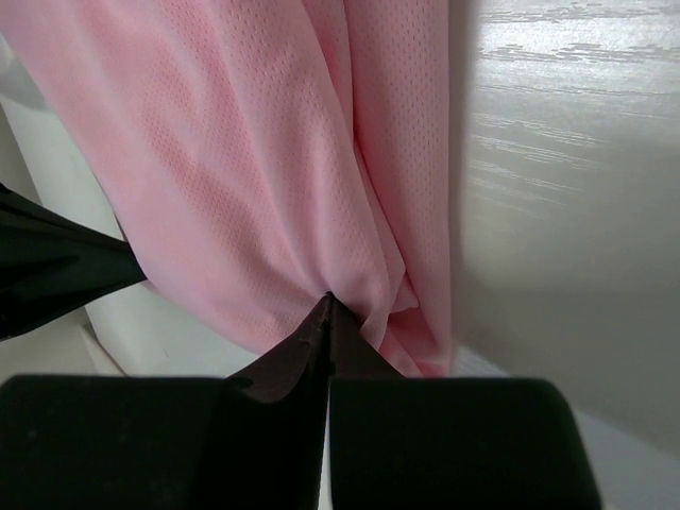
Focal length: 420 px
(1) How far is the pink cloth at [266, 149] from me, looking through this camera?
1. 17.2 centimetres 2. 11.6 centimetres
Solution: 2
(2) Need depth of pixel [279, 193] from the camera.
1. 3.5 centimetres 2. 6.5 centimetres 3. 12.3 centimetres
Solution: 3
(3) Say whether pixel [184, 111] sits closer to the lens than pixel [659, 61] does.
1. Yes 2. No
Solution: 2
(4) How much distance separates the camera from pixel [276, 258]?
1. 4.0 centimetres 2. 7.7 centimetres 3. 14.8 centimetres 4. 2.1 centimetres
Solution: 3
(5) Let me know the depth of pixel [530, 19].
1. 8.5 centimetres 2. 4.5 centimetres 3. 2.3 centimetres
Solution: 1
